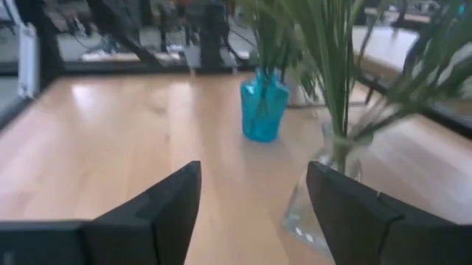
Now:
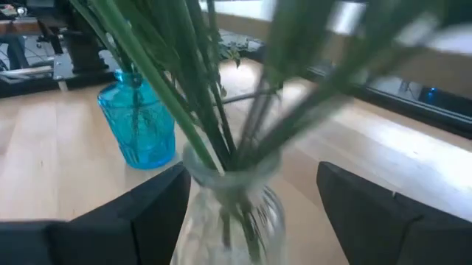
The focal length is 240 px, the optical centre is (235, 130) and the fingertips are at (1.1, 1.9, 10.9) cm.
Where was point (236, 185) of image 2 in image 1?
[346, 144]
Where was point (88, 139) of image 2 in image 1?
[213, 113]
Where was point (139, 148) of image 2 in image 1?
[256, 125]
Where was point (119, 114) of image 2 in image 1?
[253, 100]
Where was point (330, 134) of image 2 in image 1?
[408, 151]
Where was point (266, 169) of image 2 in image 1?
[364, 143]
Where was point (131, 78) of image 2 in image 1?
[265, 78]
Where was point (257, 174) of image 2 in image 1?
[358, 143]
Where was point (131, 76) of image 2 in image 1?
[265, 77]
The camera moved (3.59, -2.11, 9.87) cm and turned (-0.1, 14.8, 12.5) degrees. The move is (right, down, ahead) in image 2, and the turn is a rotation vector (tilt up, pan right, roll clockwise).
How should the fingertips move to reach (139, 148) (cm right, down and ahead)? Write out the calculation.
In image 1: (256, 125)
Lens distortion: small
With the camera's turn undone = (256, 125) rotated by (0.1, -14.8, -12.5) degrees = (192, 127)
Parallax in x = 192 - 139 = 53 px
Pixels from centre = 192 - 235 = -43 px
Depth = (focal length * move right - pixels from centre * move ahead) / parallax = (240 * 3.59 - (-43) * 9.87) / 53 = (861.6 - (-424.41)) / 53 = 1286.01 / 53 = 24.3 cm
Right of the camera = (x - centre x) * depth / focal length = (139 - 235) * 24.3 / 240 = -9.7 cm
Down from the camera = (y - centre y) * depth / focal length = (148 - 130) * 24.3 / 240 = 1.8 cm
Offset = (right, down, depth) - fingertips = (-9.7, 1.8, 24.3) - (1.1, 1.9, 10.9) = (-10.8, -0.1, 13.4) cm
Would closing now pinch that exact spot? no
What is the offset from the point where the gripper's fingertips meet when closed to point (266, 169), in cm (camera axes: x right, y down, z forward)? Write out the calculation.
In image 1: (364, 143)
Lens distortion: small
With the camera's turn undone = (364, 143) rotated by (0.1, -14.8, -12.5) degrees = (293, 122)
Parallax in y = 122 - 169 = -47 px
Pixels from centre = 122 - 130 = -8 px
Depth = (focal length * move down - pixels from centre * move ahead) / parallax = (240 * (-2.11) - (-8) * 9.87) / (-47) = (-506.4 - (-78.96)) / (-47) = -427.44 / (-47) = 9.1 cm
Right of the camera = (x - centre x) * depth / focal length = (266 - 235) * 9.1 / 240 = 1.2 cm
Down from the camera = (y - centre y) * depth / focal length = (169 - 130) * 9.1 / 240 = 1.5 cm
Offset = (right, down, depth) - fingertips = (1.2, 1.5, 9.1) - (1.1, 1.9, 10.9) = (0.1, -0.4, -1.8) cm
Would closing now pinch that exact spot? yes
